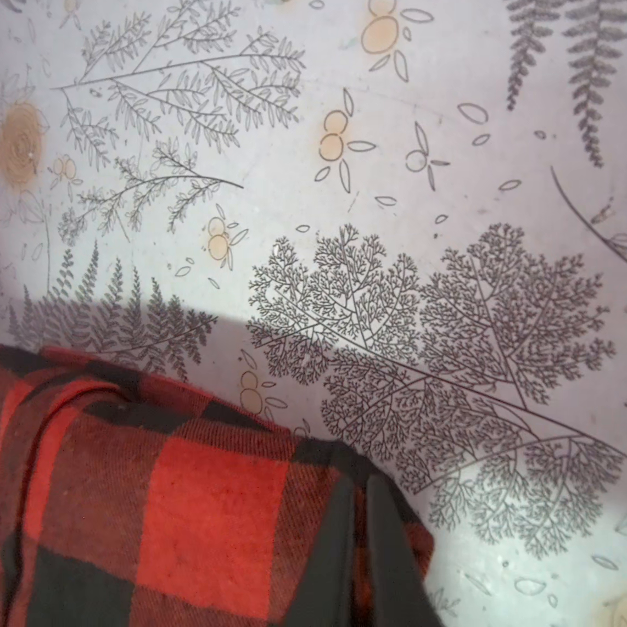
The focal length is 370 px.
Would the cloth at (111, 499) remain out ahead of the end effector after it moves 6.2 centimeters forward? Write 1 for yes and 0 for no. 0
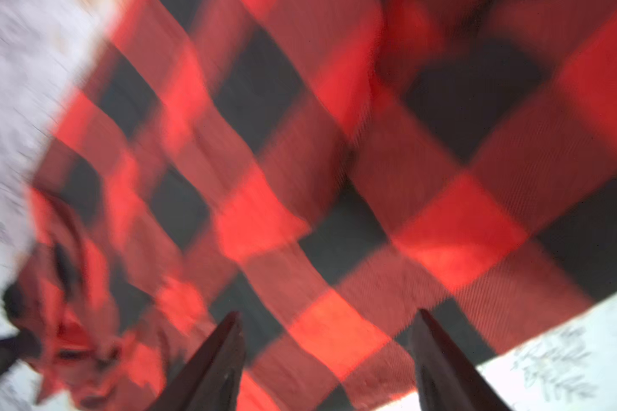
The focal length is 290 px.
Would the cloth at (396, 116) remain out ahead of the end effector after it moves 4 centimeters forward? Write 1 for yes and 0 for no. 1
